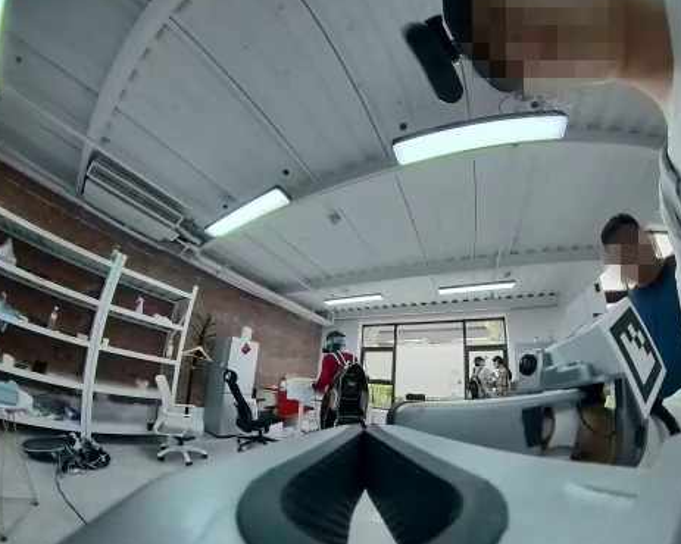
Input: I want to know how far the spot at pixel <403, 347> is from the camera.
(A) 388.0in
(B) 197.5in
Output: B
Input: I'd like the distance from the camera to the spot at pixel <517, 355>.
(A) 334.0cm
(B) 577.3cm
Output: A
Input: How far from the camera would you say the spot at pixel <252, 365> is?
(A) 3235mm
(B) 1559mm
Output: A
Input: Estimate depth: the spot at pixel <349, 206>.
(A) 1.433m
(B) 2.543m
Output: B
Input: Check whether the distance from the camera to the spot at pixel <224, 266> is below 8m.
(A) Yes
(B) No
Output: A
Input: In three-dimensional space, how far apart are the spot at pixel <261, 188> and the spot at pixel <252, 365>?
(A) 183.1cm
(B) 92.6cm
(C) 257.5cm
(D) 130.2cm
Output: C
